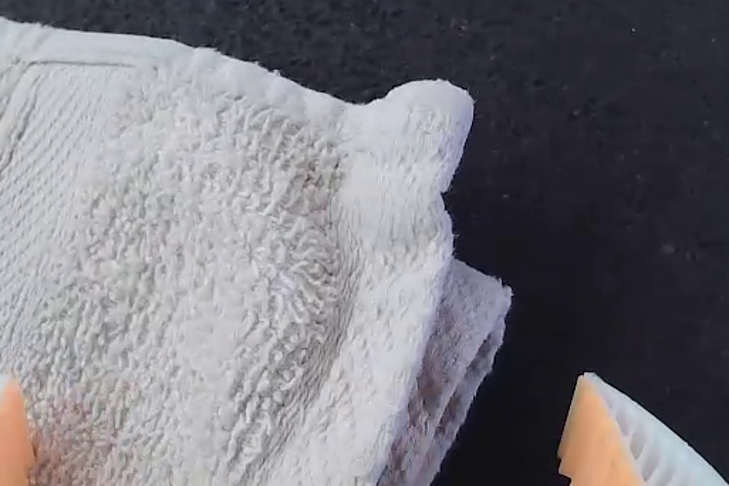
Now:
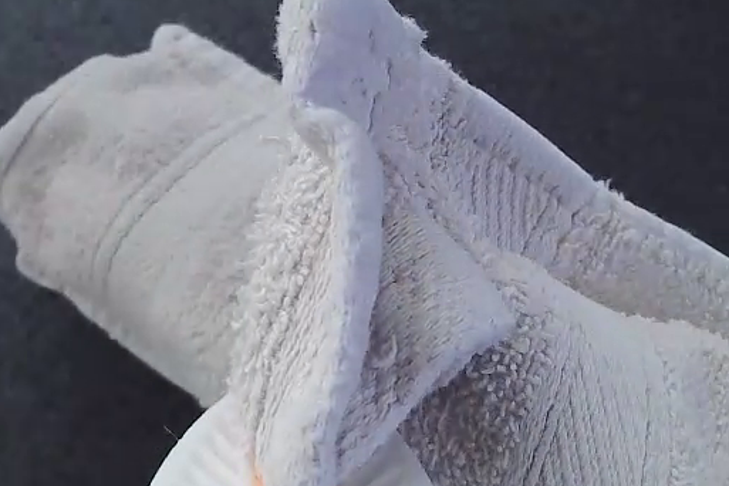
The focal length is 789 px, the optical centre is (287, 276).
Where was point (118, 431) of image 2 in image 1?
out of view
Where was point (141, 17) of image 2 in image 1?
out of view
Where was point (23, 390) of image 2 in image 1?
out of view
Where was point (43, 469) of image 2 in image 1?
out of view
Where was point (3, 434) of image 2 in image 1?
out of view
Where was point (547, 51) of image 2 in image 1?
out of view
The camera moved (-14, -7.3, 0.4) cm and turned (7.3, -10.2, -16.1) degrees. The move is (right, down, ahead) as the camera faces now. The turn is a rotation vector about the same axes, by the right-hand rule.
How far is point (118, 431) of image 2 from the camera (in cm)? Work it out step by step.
Same point in image 1: out of view, so can't triangulate
Depth: about 23.5 cm
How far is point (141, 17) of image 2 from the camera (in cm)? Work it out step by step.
Same point in image 1: out of view, so can't triangulate
Depth: about 28.8 cm
